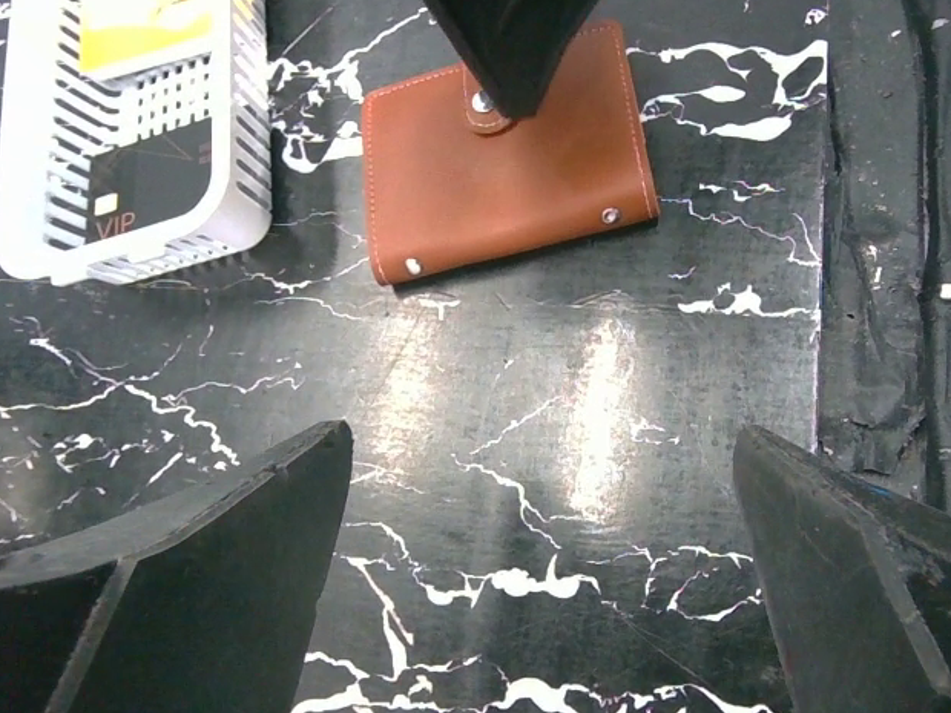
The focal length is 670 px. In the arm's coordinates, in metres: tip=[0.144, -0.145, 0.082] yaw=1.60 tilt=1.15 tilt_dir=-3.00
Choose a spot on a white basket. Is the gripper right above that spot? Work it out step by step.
White basket: pixel (71, 117)
Spot straight below the gripper: (593, 470)
Error right in the picture ≈ -0.227 m
Error up in the picture ≈ 0.157 m
Picture right, in the arm's axes = (cos(yaw), sin(yaw)) = (cos(1.60), sin(1.60)) = (-0.029, 1.000)
Picture up, in the arm's axes = (-sin(yaw), cos(yaw)) = (-1.000, -0.029)
Move = error right * picture right + error up * picture up = -0.227 * (-0.029, 1.000) + 0.157 * (-1.000, -0.029) = (-0.150, -0.232) m
Goal = tip + move = (0.144, -0.145) + (-0.150, -0.232) = (-0.006, -0.377) m
Length of the move = sqrt((-0.150)^2 + (-0.232)^2) = 0.276 m
Lined up (within 0.02 m)? 0.276 >= 0.02, so no
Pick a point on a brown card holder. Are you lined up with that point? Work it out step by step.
Brown card holder: pixel (491, 186)
Spot straight below the gripper: (593, 470)
Error right in the picture ≈ -0.031 m
Error up in the picture ≈ 0.098 m
Picture right, in the arm's axes = (cos(yaw), sin(yaw)) = (cos(1.60), sin(1.60)) = (-0.029, 1.000)
Picture up, in the arm's axes = (-sin(yaw), cos(yaw)) = (-1.000, -0.029)
Move = error right * picture right + error up * picture up = -0.031 * (-0.029, 1.000) + 0.098 * (-1.000, -0.029) = (-0.097, -0.034) m
Goal = tip + move = (0.144, -0.145) + (-0.097, -0.034) = (0.047, -0.179) m
Length of the move = sqrt((-0.097)^2 + (-0.034)^2) = 0.103 m
Lined up (within 0.02 m)? 0.103 >= 0.02, so no
